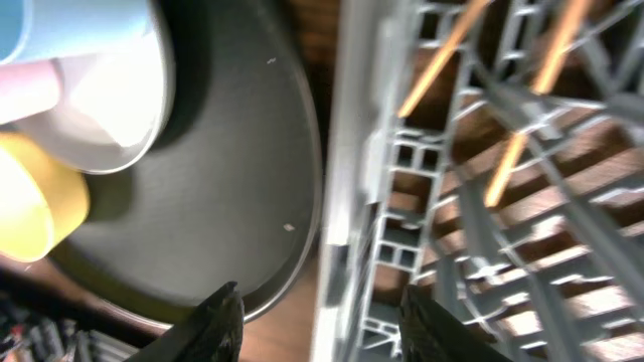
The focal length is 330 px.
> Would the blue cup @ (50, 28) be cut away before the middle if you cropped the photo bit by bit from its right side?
no
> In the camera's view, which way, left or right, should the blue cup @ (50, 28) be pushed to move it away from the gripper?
left
